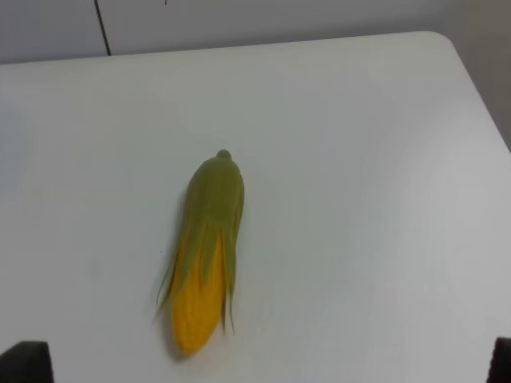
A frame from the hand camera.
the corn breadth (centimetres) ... 4.8
